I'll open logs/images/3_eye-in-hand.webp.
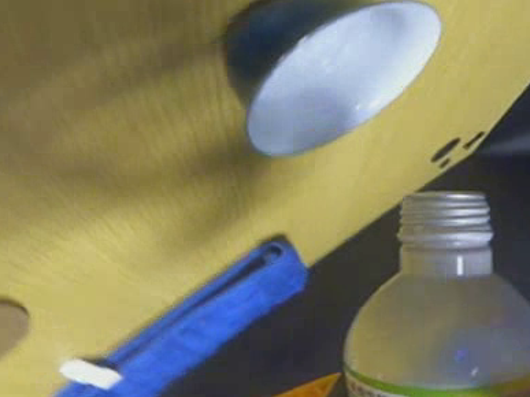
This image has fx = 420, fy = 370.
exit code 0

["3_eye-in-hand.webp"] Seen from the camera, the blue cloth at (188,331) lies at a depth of 39.3 centimetres.
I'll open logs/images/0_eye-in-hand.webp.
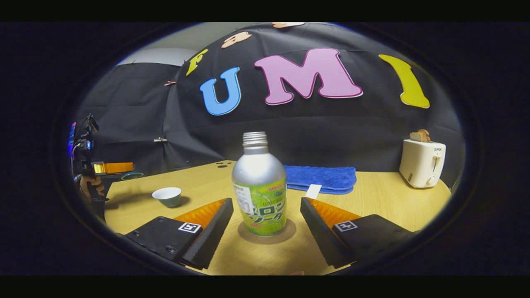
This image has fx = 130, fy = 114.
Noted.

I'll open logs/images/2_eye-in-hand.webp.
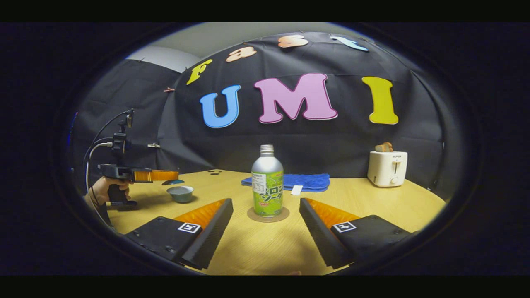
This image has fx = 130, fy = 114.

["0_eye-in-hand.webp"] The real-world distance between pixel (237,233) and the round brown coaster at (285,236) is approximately 8.3 centimetres.
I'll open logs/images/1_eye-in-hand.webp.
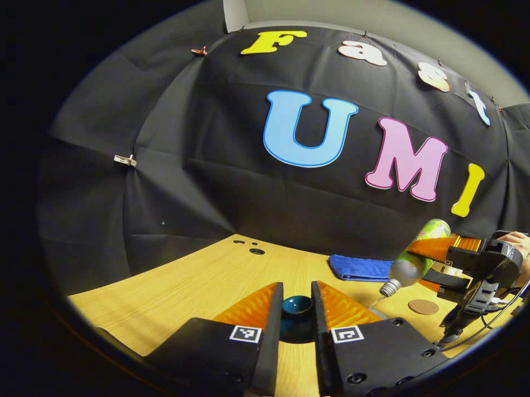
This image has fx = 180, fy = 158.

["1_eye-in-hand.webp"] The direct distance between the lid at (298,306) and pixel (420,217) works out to 76.8 centimetres.
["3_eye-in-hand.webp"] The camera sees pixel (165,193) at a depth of 24.4 centimetres.
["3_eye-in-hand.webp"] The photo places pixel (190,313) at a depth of 38.1 centimetres.
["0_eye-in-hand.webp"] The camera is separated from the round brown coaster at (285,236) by 15.9 centimetres.
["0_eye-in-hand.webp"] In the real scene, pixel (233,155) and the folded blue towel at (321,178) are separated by 55.7 centimetres, point to point.
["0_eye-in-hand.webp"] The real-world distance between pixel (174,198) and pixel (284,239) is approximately 26.2 centimetres.
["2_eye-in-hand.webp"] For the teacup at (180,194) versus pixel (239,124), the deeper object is pixel (239,124).
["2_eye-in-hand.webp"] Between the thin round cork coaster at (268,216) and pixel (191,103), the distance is 88.2 centimetres.
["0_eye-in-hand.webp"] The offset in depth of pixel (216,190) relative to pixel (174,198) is 13.7 centimetres.
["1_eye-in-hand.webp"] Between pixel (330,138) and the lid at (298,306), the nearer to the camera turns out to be the lid at (298,306).
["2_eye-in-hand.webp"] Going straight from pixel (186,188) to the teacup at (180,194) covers 5.6 centimetres.
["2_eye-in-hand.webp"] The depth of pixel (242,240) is 16.7 centimetres.
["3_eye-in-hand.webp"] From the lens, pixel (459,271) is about 10.9 centimetres away.
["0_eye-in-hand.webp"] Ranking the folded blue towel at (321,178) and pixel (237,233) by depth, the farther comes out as the folded blue towel at (321,178).
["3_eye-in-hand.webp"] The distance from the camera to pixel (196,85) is 19.1 centimetres.
